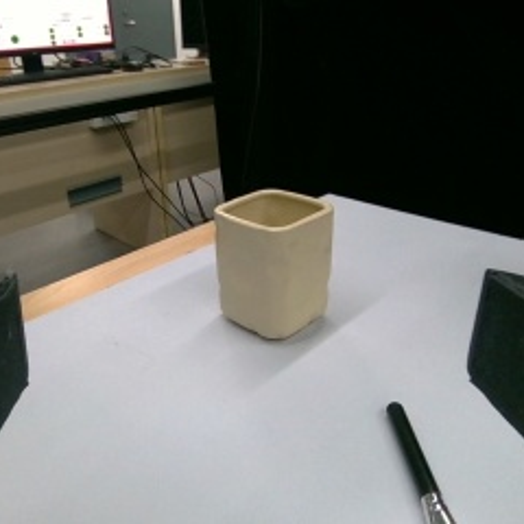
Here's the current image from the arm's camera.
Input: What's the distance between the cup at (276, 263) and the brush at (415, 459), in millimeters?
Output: 163 mm
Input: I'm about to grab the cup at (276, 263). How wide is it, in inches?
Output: 3.8 in
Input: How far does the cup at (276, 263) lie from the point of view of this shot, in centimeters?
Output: 37.1 cm
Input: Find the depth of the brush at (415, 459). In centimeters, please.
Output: 28.2 cm
